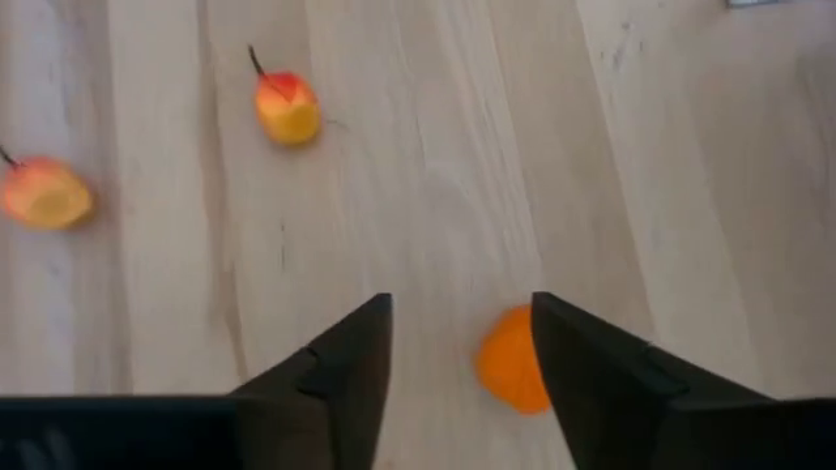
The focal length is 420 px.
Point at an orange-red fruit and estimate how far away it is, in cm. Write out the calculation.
Location: (47, 197)
Opposite edges: (47, 157), (47, 229)
Size in pixels = 229 - 157 = 72 px
Real size ≈ 3.0 cm
Distance from the camera = focal length · real size / size in pixels = 420 · 3.0 / 72 = 17.5 cm
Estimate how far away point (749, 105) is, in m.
0.22
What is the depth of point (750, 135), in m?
0.22
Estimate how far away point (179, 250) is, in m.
0.19
